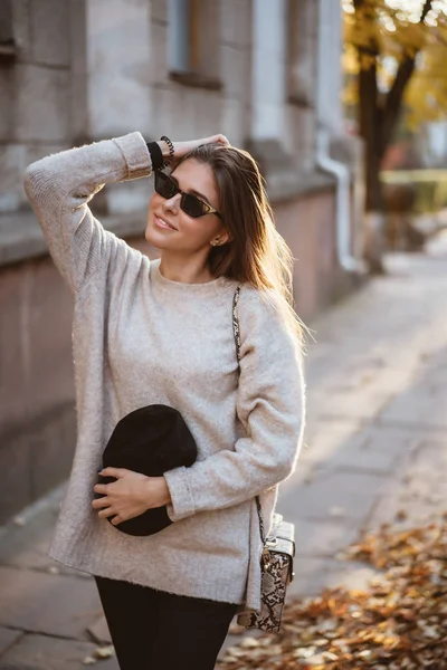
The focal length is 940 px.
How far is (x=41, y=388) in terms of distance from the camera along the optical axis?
209 inches

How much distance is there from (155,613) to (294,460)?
597mm

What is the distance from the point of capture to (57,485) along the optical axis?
557 cm

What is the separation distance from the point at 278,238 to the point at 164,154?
1.29 ft

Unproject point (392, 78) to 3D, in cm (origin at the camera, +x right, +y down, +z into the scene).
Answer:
(272, -413, 1518)

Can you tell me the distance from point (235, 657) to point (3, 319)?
2169 millimetres

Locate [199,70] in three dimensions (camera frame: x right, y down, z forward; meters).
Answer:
(-0.22, -2.46, 8.78)

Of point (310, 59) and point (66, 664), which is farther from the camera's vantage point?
point (310, 59)

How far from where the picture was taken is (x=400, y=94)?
1503cm

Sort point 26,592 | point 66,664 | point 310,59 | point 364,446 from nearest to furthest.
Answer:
point 66,664, point 26,592, point 364,446, point 310,59

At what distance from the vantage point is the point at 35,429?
5258mm

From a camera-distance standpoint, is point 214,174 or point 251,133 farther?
point 251,133

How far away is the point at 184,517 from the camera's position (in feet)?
7.91

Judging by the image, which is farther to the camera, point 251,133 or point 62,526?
point 251,133

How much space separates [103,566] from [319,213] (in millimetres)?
9569

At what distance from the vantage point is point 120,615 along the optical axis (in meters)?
2.62

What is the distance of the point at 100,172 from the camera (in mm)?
2576

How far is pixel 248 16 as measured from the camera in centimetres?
965

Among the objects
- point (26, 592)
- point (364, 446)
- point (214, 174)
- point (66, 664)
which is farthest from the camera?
point (364, 446)

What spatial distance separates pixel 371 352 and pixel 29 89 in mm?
5441

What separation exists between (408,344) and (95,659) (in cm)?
712

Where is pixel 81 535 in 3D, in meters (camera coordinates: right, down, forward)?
(-0.38, 0.54, 2.53)

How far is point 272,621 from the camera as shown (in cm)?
254
